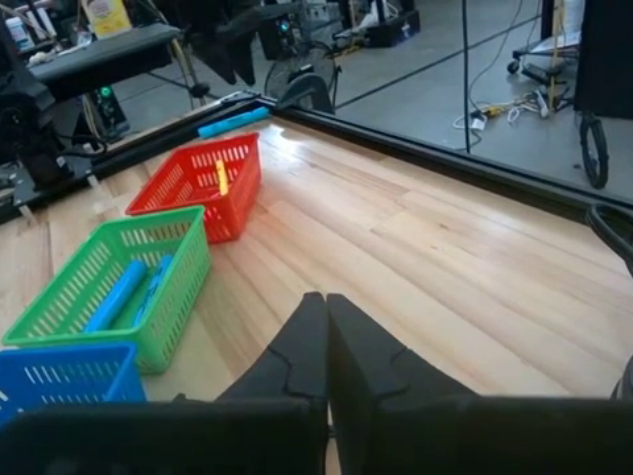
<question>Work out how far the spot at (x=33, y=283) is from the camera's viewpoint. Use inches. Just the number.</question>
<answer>17.6</answer>
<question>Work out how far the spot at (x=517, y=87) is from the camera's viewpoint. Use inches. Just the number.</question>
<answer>112.0</answer>
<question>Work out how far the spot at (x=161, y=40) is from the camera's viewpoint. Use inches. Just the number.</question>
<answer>35.5</answer>
